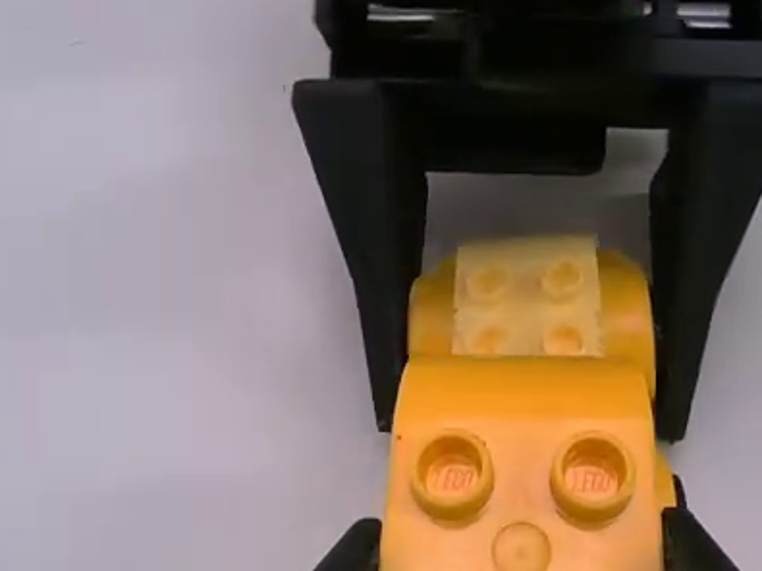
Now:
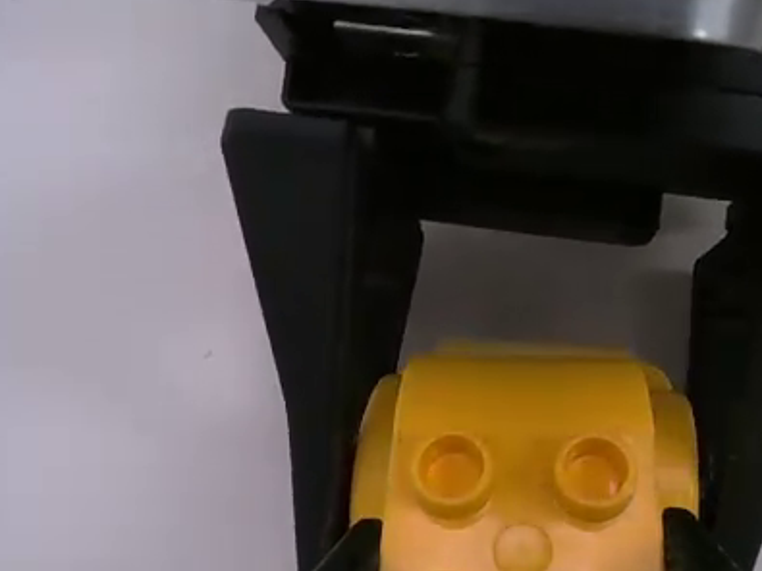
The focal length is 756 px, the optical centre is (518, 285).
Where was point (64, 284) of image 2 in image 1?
[158, 283]
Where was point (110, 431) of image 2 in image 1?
[216, 383]
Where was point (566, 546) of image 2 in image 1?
moved
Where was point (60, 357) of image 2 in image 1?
[166, 336]
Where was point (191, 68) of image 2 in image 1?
[228, 107]
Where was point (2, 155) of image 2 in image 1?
[88, 193]
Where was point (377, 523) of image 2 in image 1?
on the gripper
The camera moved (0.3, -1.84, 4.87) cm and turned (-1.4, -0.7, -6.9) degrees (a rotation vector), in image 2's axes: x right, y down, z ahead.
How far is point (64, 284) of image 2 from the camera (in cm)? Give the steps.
In image 1: (158, 283)
Lens distortion: small
Without the rotation = (158, 283) rotated by (1.4, 0.7, 6.9) degrees = (173, 222)
Shift in x = 173 − 64 = 109 px
Pixels from centre = 173 − 518 = -345 px
Depth = (focal length × move right − pixels from centre × move ahead) / shift = (756 × 0.3 − (-345) × 4.87) / 109 = (226.8 − (-1680.15)) / 109 = 1906.95 / 109 = 17.5 cm
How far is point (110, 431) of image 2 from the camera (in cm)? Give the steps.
In image 1: (216, 383)
Lens distortion: small
Without the rotation = (216, 383) rotated by (1.4, 0.7, 6.9) degrees = (219, 328)
Shift in x = 219 − 110 = 109 px
Pixels from centre = 219 − 518 = -299 px
Depth = (focal length × move right − pixels from centre × move ahead) / shift = (756 × 0.3 − (-299) × 4.87) / 109 = (226.8 − (-1456.13)) / 109 = 1682.93 / 109 = 15.4 cm
